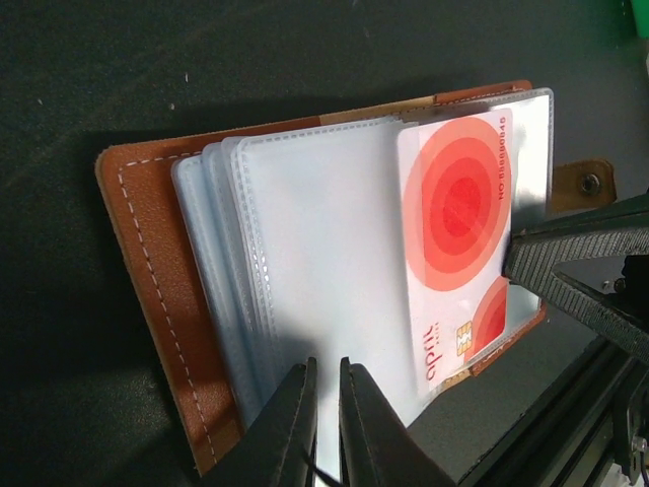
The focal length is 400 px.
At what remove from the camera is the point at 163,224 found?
0.081m

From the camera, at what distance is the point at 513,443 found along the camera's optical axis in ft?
0.678

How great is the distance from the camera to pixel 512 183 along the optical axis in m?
0.138

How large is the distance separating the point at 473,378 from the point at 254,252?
128 millimetres

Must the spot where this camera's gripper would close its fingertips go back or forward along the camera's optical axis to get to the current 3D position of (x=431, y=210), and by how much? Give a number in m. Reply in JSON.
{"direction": "forward", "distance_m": 0.021}

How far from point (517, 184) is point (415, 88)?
0.050 meters

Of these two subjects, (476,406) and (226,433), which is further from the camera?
(476,406)

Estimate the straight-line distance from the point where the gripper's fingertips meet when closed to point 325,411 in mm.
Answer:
8

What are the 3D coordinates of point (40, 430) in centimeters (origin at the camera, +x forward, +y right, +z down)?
(7.3, -5.3, 3.4)

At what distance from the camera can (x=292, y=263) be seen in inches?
3.51

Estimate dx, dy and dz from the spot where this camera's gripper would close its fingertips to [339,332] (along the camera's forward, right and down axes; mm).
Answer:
(5, 3, -11)

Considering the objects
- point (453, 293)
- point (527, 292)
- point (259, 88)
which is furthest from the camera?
point (527, 292)

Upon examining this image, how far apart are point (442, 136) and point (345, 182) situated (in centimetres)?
3.8

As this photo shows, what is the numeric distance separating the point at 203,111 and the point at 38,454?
77 millimetres

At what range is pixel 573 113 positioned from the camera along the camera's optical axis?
0.238 metres

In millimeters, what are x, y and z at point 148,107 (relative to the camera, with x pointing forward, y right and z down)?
(85, -38, -30)

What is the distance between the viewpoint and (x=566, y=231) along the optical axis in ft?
0.444

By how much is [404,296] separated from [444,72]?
94mm

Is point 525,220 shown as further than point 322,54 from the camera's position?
Yes

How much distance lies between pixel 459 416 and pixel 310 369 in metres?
0.105

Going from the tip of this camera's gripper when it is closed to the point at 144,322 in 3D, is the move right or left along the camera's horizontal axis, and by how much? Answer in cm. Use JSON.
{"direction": "left", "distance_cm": 3.9}

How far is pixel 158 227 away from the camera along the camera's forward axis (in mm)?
80

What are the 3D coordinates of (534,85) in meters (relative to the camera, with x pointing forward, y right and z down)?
(0.205, 0.109, -0.084)

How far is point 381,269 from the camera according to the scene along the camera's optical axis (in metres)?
0.109

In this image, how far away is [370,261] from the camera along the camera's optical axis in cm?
10.6

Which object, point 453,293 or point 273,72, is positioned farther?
point 453,293

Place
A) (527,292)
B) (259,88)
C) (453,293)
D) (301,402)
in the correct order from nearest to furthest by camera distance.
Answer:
(301,402)
(259,88)
(453,293)
(527,292)
